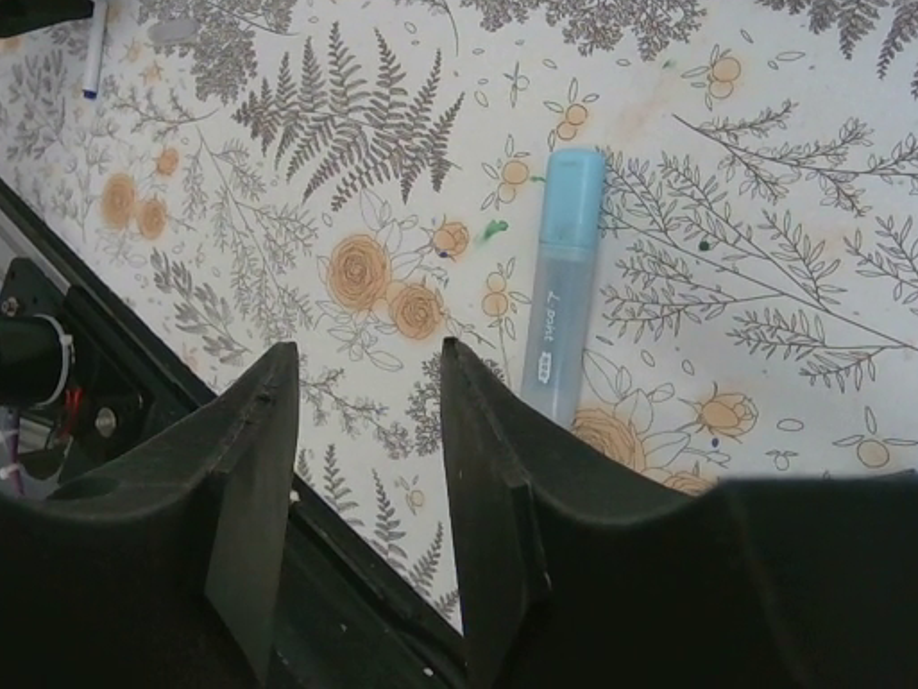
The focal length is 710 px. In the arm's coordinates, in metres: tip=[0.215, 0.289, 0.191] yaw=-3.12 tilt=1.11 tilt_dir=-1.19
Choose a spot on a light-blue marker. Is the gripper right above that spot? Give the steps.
Light-blue marker: pixel (577, 170)
Where the gripper would land: (617, 356)
Error right in the picture ≈ -0.006 m
Error up in the picture ≈ 0.074 m
Picture right, in the arm's axes = (cos(yaw), sin(yaw)) = (cos(-3.12), sin(-3.12)) = (-1.000, -0.022)
Picture up, in the arm's axes = (-sin(yaw), cos(yaw)) = (0.022, -1.000)
Move = error right × picture right + error up × picture up = -0.006 × (-1.000, -0.022) + 0.074 × (0.022, -1.000) = (0.008, -0.074) m
Target = tip + move = (0.215, 0.289) + (0.008, -0.074) = (0.223, 0.215) m
Length of the move = √(0.008² + (-0.074)²) = 0.074 m
Lined up (within 0.02 m)? 0.074 ≥ 0.02, so no
